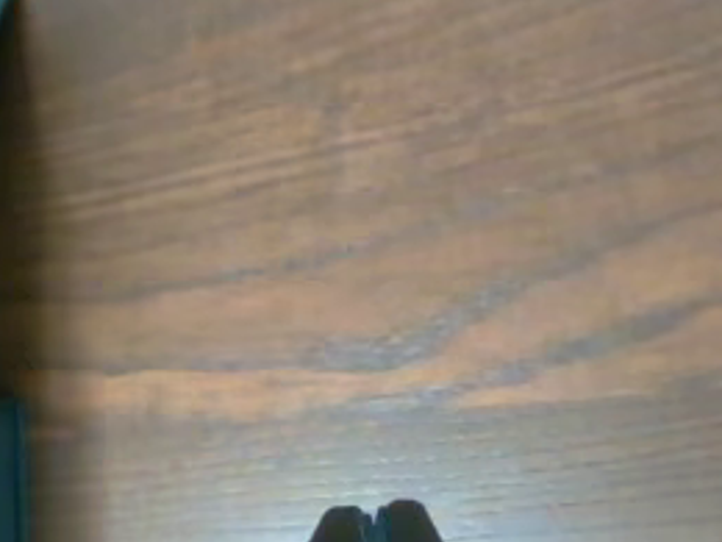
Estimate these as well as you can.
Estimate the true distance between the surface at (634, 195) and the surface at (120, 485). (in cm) They're about 19.5 centimeters apart.
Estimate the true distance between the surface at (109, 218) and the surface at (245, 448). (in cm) They're about 9.7 centimeters apart.
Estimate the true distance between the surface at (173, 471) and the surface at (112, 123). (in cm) They're about 12.6 centimeters apart.
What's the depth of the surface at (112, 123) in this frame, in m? I'd say 0.327 meters.
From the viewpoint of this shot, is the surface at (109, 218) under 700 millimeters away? Yes
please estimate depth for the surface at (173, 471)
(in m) The surface at (173, 471) sits about 0.305 meters away.
